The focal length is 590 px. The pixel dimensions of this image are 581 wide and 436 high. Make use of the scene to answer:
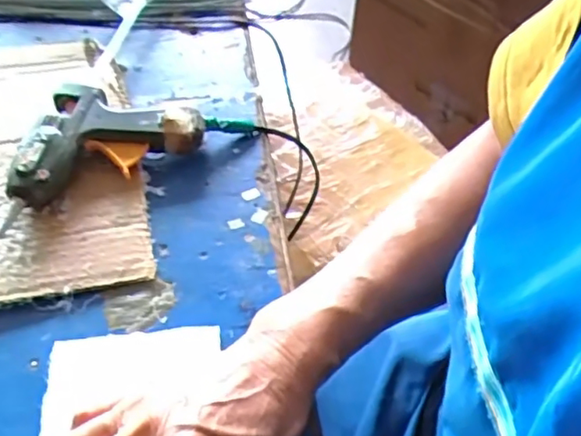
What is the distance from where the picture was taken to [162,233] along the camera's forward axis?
1.267 ft

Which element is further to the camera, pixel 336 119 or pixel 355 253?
pixel 336 119

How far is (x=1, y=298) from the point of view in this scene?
1.141 feet

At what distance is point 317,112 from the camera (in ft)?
2.61

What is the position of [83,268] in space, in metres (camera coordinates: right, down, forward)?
(-0.128, 0.031, 0.362)

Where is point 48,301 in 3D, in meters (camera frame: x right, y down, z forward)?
(-0.145, 0.050, 0.351)

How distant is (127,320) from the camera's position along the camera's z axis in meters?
0.34

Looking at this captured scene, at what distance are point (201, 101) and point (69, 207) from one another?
0.15 meters

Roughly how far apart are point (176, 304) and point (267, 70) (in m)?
0.66

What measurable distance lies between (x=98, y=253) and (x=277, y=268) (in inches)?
4.48

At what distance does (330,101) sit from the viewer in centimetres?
81.4

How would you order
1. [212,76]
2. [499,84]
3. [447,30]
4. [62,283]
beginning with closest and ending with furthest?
[499,84] < [62,283] < [212,76] < [447,30]

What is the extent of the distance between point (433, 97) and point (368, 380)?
3.107 ft

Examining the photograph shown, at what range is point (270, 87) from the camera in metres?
0.98

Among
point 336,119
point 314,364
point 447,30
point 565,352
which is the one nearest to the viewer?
point 565,352

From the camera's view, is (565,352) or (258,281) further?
(258,281)

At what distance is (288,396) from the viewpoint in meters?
0.27

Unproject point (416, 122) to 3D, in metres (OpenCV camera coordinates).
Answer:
(0.168, -0.127, 0.783)

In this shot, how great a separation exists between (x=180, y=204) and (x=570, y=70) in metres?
0.27

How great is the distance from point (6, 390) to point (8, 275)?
73 millimetres

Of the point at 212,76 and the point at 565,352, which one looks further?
the point at 212,76

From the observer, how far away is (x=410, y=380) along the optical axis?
373 mm

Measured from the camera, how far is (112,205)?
0.40 m
